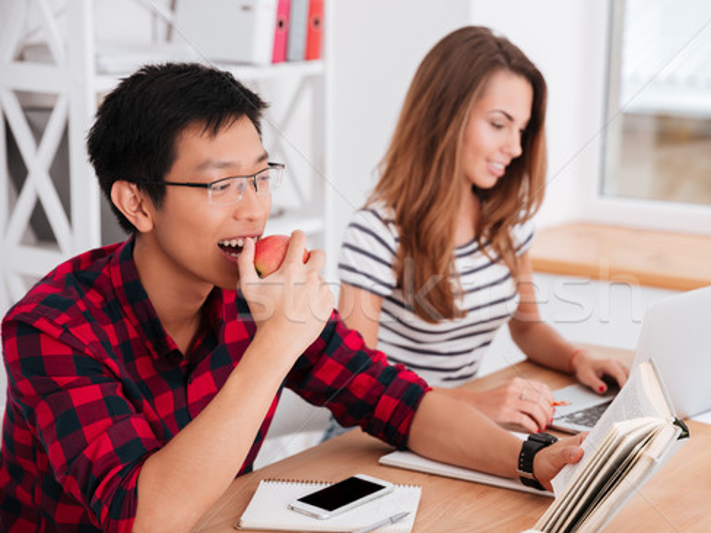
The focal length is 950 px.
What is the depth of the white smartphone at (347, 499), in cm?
116.5
